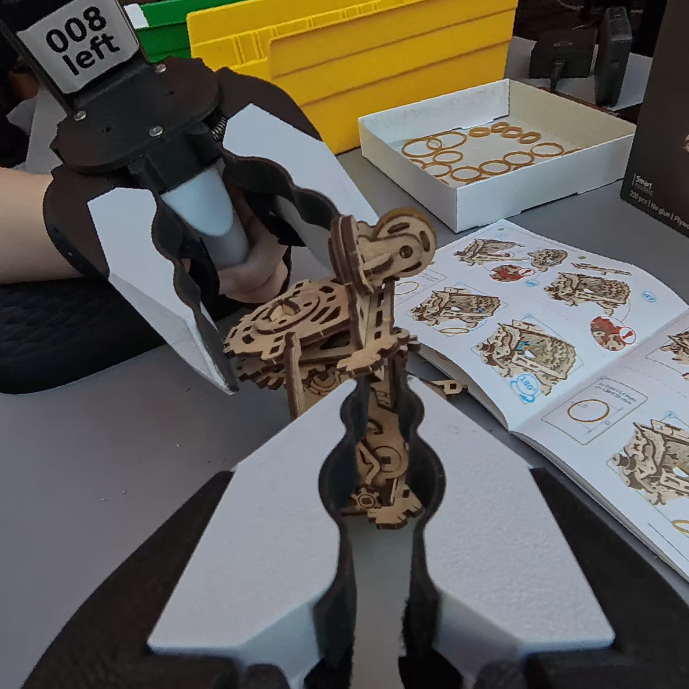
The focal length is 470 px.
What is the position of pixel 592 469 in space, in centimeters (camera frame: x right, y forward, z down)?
(10.5, 18.2, 5.4)

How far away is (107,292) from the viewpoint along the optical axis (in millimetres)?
331

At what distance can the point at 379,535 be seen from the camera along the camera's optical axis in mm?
184

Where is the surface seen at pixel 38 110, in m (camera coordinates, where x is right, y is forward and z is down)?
(-0.457, 0.832, -0.338)

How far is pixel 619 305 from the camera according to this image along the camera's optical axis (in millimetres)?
254

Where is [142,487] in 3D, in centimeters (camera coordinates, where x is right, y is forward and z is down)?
(-9.6, 22.6, 7.1)

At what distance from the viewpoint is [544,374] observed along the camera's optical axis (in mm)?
227

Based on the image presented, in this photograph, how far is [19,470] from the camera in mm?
248

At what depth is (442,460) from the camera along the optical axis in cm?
9.3

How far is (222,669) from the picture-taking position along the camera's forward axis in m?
0.057

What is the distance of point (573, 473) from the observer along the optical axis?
0.184m

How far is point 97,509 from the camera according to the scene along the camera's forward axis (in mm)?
220

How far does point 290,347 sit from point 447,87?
487 mm
